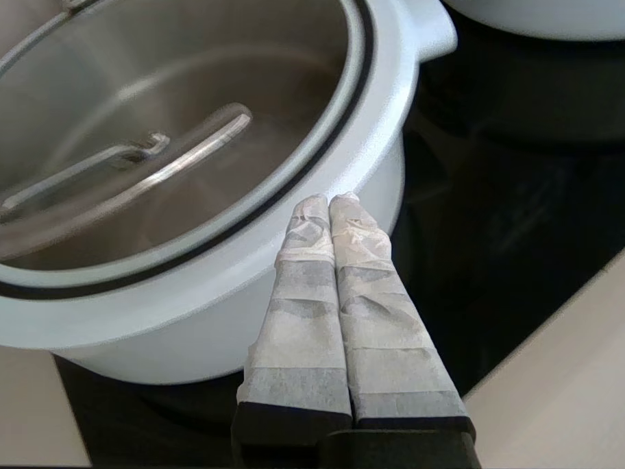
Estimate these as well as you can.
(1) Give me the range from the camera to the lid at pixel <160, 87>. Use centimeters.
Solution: It's about 43.0 centimeters away.
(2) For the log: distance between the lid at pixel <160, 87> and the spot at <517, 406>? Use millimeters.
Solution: It's about 400 millimeters.
